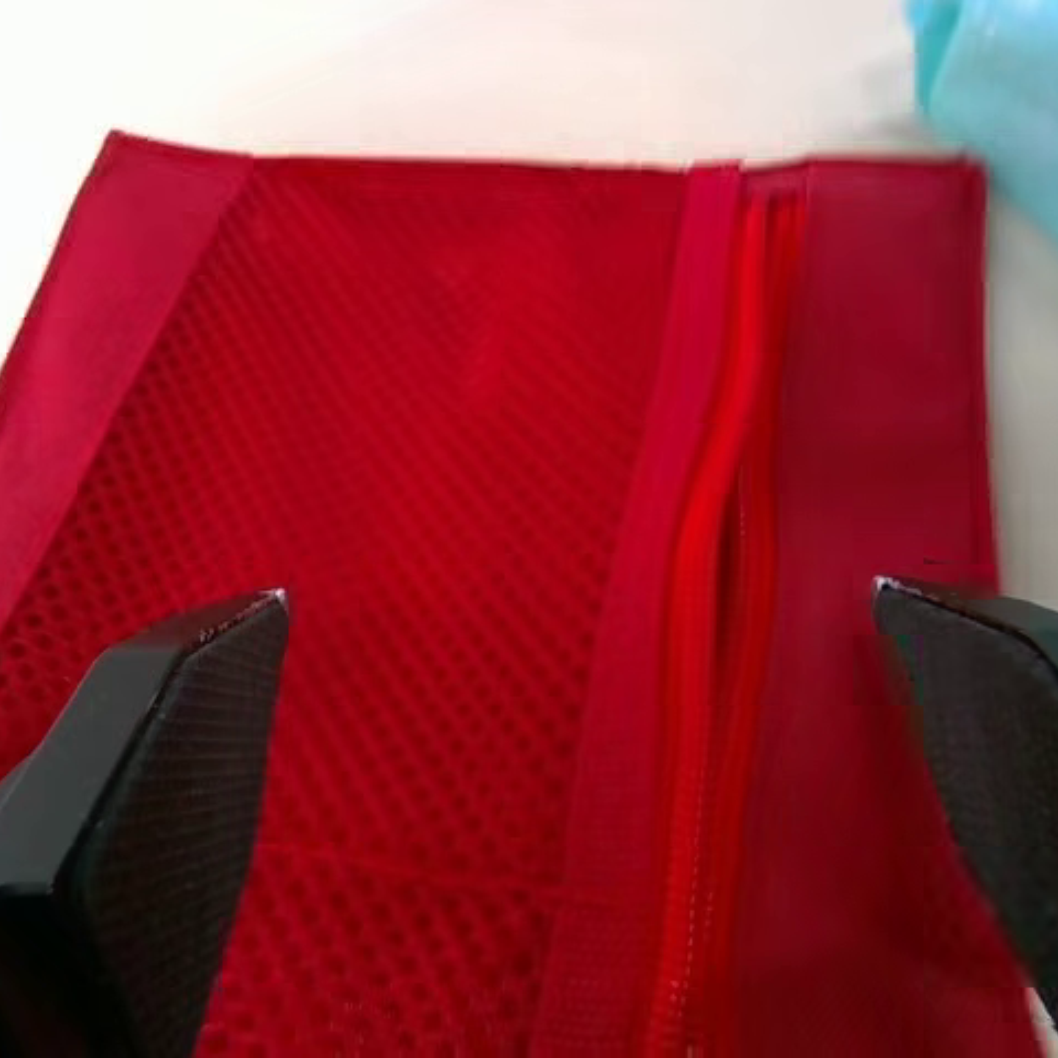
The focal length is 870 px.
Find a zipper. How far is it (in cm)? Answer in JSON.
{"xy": [724, 560], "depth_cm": 12.1}
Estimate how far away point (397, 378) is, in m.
0.150
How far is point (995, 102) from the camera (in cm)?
14.7
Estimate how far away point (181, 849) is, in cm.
6.9
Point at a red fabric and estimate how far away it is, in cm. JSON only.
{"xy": [408, 395], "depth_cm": 14.8}
